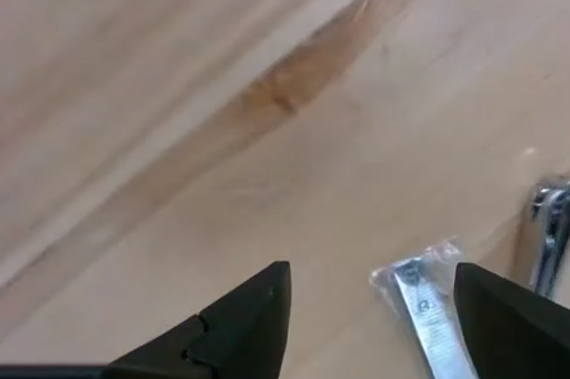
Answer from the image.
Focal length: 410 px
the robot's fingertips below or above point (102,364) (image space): Above.
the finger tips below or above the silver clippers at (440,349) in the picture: Above.
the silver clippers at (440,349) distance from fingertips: 6.2 cm.
